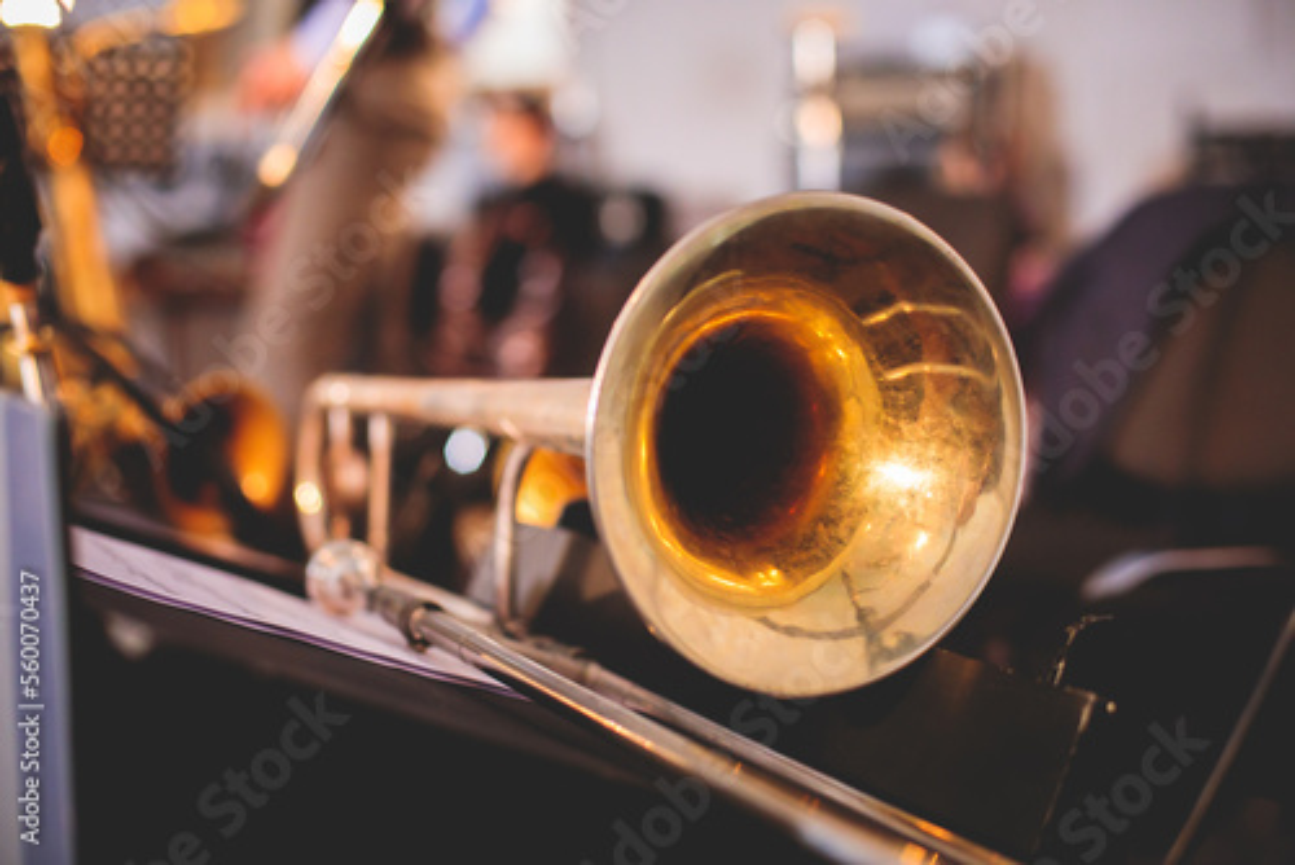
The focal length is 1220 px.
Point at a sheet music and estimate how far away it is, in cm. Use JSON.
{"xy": [257, 609], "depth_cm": 58.3}
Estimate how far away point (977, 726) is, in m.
0.543
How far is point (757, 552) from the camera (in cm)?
63.1
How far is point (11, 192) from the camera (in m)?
0.632
